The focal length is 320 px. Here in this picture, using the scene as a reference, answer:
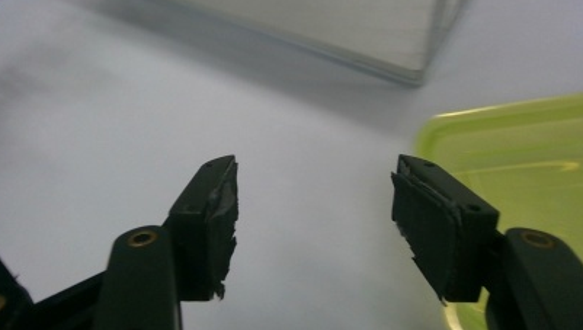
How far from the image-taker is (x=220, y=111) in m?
0.27

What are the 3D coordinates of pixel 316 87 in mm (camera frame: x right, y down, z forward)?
(20, -63, 256)

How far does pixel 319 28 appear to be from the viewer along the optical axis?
26.5 cm

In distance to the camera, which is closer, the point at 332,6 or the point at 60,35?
the point at 332,6

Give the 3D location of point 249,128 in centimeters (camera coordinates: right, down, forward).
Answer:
(-3.4, -2.9, 25.5)

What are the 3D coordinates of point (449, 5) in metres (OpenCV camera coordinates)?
(0.123, -0.125, 0.244)

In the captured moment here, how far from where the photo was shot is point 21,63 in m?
0.36

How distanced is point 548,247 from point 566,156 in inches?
6.51

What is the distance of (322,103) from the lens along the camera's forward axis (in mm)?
248

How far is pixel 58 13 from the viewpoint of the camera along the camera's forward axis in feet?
1.29

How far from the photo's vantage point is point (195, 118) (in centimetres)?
27.3

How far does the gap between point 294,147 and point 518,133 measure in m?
0.14

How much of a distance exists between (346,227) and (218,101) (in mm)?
155

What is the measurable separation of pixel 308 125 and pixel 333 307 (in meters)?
0.13

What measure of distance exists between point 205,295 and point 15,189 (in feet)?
1.02

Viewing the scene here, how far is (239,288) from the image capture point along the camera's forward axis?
20.4 centimetres

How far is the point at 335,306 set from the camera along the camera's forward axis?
187mm

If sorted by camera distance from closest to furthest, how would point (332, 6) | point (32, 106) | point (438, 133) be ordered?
point (438, 133) < point (332, 6) < point (32, 106)

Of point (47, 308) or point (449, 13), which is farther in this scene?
point (449, 13)

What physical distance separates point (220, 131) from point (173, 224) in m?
0.20

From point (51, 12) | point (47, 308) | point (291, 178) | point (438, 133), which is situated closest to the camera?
point (47, 308)

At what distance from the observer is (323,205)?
0.21 meters

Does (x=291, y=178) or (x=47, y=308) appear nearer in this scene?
(x=47, y=308)
